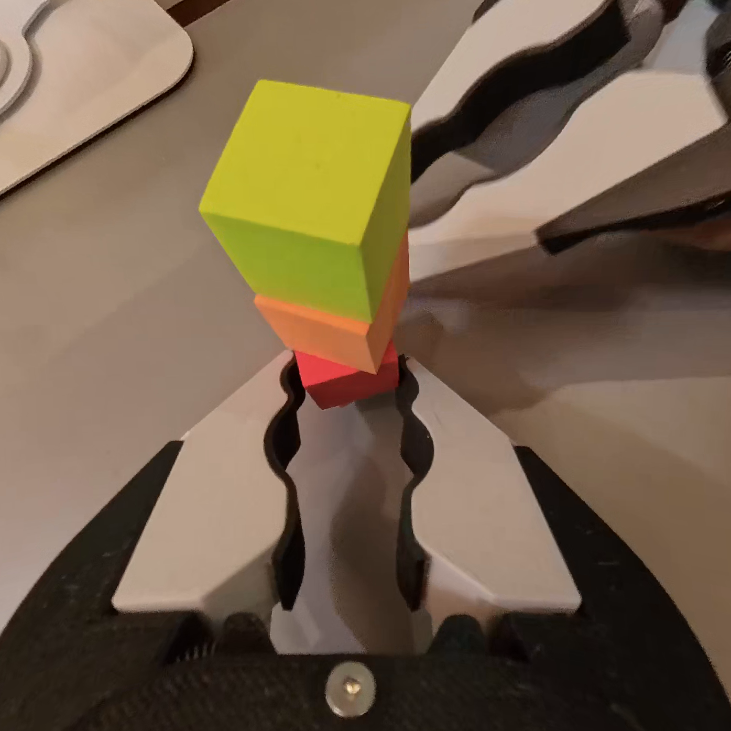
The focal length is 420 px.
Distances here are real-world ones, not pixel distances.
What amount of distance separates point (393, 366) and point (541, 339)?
0.08m

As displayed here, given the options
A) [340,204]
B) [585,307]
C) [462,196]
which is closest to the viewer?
[340,204]

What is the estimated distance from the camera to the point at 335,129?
6.6 centimetres

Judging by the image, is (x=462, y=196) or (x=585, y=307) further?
(x=585, y=307)

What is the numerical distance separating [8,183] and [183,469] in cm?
21.8

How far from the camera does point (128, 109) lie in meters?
0.23

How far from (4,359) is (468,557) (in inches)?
8.30

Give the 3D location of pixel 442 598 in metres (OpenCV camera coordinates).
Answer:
(0.013, 0.039, 0.068)

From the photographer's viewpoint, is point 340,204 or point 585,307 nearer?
point 340,204

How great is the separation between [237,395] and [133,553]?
1.98 inches

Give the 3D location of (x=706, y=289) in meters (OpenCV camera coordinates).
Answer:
(0.134, -0.029, 0.172)

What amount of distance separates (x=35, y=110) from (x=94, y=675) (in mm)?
285

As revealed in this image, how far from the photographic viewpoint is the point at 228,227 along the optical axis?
2.58 inches

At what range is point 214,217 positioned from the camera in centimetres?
6.4

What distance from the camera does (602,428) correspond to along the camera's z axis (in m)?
0.15

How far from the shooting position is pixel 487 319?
0.17 meters

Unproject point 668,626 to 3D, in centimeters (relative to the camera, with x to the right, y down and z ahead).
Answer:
(4.4, 3.8, 5.8)

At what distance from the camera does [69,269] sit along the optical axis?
0.647 feet

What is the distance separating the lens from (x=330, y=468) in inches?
6.11

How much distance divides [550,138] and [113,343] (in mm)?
190

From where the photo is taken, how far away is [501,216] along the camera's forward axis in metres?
0.12

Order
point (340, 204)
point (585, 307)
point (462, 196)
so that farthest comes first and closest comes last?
point (585, 307) > point (462, 196) > point (340, 204)
